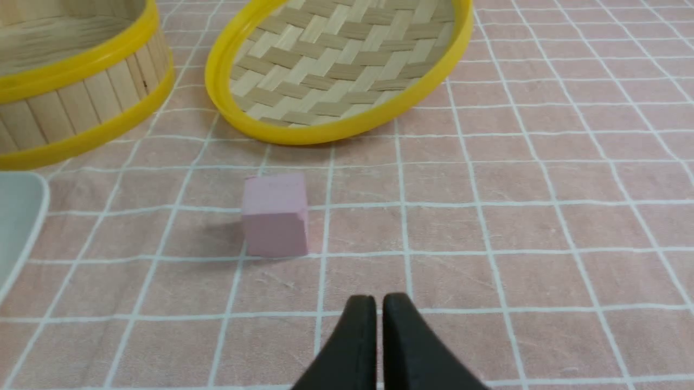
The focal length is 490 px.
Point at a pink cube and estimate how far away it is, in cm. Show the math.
Location: (275, 205)
Opposite edges: (272, 176), (277, 257)
Apparent span = sqrt((277 - 272)**2 + (257 - 176)**2) = 81 px
True span ~ 4.7 cm
Depth = focal length * true span / apparent span = 490 * 4.7 / 81 = 28.4 cm
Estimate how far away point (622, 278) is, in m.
0.266
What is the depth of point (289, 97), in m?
0.405
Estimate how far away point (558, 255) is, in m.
0.279
